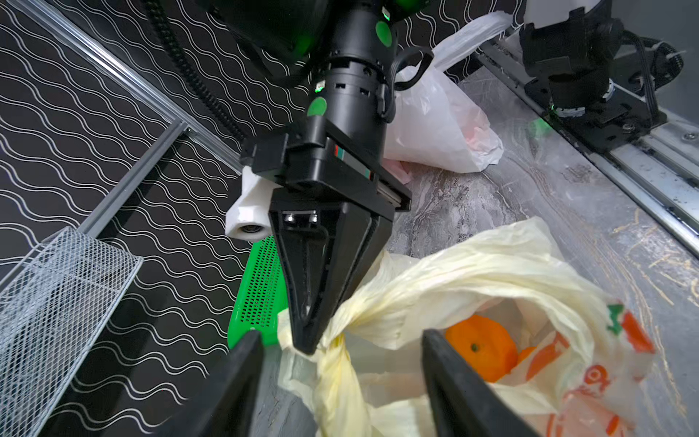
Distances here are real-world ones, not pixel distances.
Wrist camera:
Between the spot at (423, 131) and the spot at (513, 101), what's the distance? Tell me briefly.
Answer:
Around 22.6 cm.
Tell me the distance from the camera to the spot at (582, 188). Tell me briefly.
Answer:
Roughly 32.1 cm from the viewpoint.
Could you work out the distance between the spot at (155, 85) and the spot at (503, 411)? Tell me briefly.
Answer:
Somewhere around 91.5 cm.
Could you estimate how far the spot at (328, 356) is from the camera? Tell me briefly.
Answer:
11.0 cm, roughly.
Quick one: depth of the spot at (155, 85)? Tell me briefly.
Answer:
Estimated at 68.1 cm.
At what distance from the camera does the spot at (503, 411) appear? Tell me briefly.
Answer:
About 5.8 cm.
